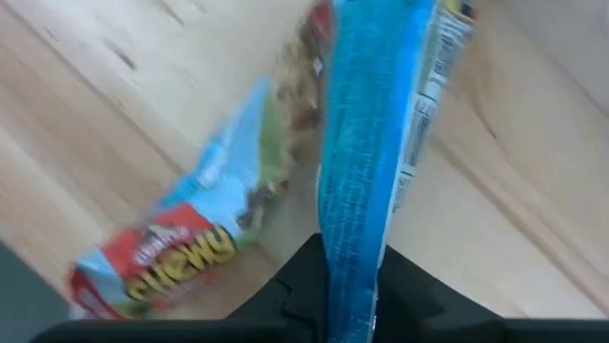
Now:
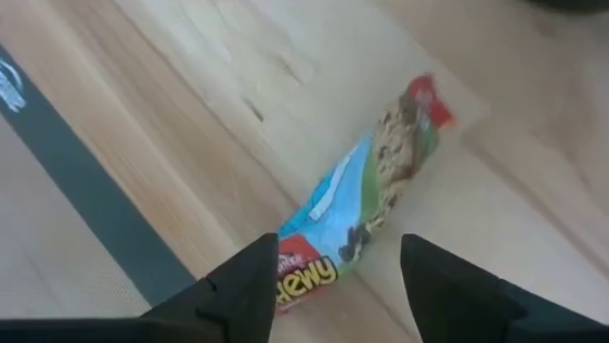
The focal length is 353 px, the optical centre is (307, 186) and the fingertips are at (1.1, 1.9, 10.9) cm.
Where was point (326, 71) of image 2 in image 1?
[214, 9]
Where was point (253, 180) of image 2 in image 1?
[122, 143]
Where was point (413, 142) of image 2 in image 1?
[316, 81]
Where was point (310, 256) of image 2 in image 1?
[200, 227]
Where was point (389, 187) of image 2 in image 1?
[292, 136]
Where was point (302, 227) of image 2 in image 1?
[190, 195]
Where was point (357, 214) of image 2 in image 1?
[256, 174]
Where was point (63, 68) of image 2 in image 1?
out of view
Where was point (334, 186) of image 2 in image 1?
[227, 144]
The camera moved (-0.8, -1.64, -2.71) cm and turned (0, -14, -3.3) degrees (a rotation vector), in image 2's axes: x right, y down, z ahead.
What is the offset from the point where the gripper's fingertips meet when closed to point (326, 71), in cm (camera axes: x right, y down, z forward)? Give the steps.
In image 1: (214, 9)
Lens distortion: small
Without the rotation = (214, 9) rotated by (0, 14, 3.3) degrees = (312, 12)
Shift in y = 12 − 71 = -59 px
Pixels from centre = 12 − 186 = -174 px
Depth = (focal length × move down − pixels from centre × move ahead) / shift = (353 × (-1.64) − (-174) × (-2.71)) / (-59) = (-578.92 − 471.54) / (-59) = -1050.46 / (-59) = 17.8 cm
Right of the camera = (x − centre x) × depth / focal length = (326 − 307) × 17.8 / 353 = 1.0 cm
Down from the camera = (y − centre y) × depth / focal length = (71 − 186) × 17.8 / 353 = -5.8 cm
From the fingertips = (right, down, depth) − fingertips = (1.0, -5.8, 17.8) − (1.1, 1.9, 10.9) = (-0.1, -7.7, 6.9) cm
Would the fingertips close on that exact spot? no
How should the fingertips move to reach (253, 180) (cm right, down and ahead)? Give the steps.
In image 1: (122, 143)
Lens distortion: small
Without the rotation = (122, 143) rotated by (0, 14, 3.3) degrees = (224, 139)
Shift in y = 139 − 180 = -41 px
Pixels from centre = 139 − 186 = -47 px
Depth = (focal length × move down − pixels from centre × move ahead) / shift = (353 × (-1.64) − (-47) × (-2.71)) / (-41) = (-578.92 − 127.37) / (-41) = -706.29 / (-41) = 17.2 cm
Right of the camera = (x − centre x) × depth / focal length = (253 − 307) × 17.2 / 353 = -2.6 cm
Down from the camera = (y − centre y) × depth / focal length = (180 − 186) × 17.2 / 353 = -0.3 cm
From the fingertips = (right, down, depth) − fingertips = (-2.6, -0.3, 17.2) − (1.1, 1.9, 10.9) = (-3.7, -2.2, 6.3) cm
Would the fingertips close on that exact spot? no
